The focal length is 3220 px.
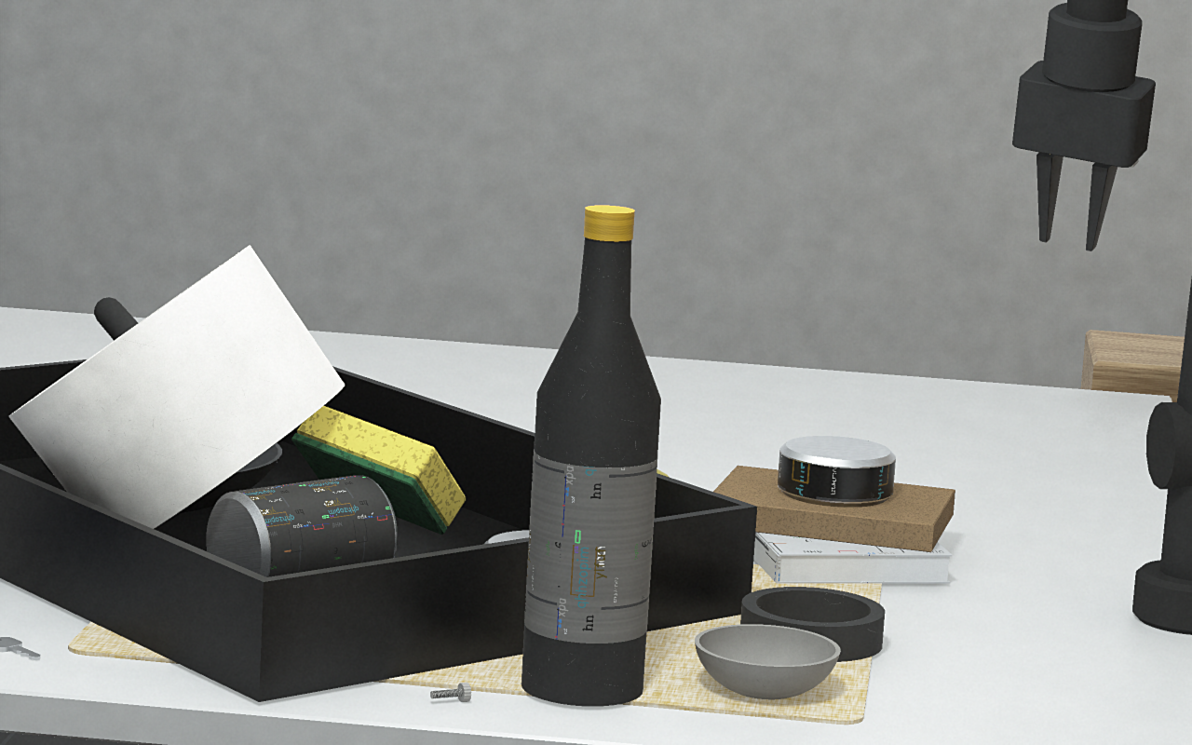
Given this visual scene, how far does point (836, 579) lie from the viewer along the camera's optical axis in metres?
2.276

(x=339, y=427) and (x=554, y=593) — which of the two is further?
(x=339, y=427)

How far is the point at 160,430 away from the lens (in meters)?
2.096

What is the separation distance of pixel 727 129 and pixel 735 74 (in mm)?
95

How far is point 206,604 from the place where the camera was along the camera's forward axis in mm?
1970

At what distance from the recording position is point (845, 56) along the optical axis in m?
5.500

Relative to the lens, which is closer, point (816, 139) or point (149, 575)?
point (149, 575)

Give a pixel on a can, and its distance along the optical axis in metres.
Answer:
[836,471], 2.313 metres

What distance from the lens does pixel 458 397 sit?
2824 millimetres

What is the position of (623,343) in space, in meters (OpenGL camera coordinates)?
(0.017, 0.018, -1.937)

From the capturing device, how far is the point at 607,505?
6.357 feet

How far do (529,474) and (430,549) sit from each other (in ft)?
0.343

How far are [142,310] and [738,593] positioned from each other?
3.572m

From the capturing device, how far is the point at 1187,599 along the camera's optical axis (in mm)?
2198

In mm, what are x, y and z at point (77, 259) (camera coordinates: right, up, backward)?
(-904, 197, -5611)

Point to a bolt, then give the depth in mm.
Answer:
(459, 692), 1962 mm

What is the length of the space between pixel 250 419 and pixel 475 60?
3.460 meters

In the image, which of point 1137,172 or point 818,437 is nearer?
point 818,437

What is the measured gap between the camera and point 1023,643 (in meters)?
2.161
